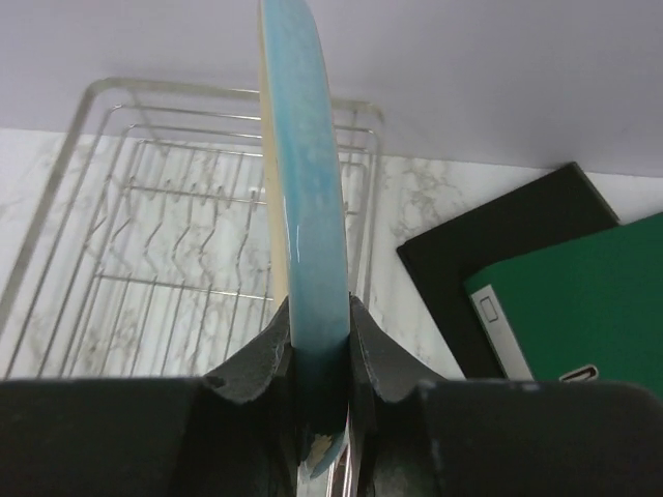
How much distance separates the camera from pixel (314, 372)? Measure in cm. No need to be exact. 10 cm
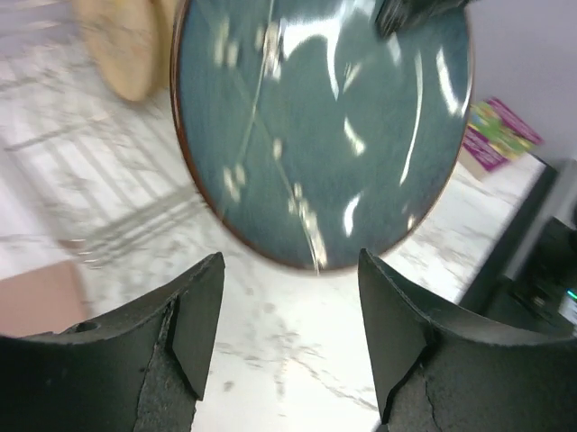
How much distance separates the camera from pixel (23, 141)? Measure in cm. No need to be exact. 45 cm
